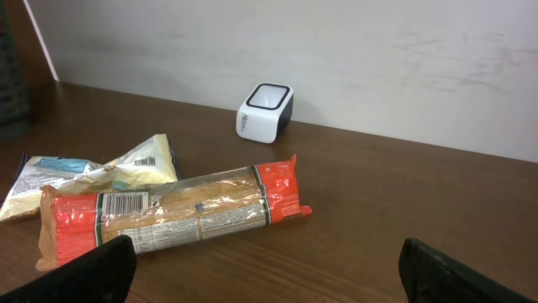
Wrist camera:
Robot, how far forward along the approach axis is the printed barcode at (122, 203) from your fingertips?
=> The printed barcode at (122, 203) is 16.4 cm ahead.
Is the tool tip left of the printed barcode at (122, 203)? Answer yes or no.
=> No.
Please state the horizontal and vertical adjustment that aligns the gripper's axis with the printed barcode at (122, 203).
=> Shift 15.3 cm left and 9.8 cm down.
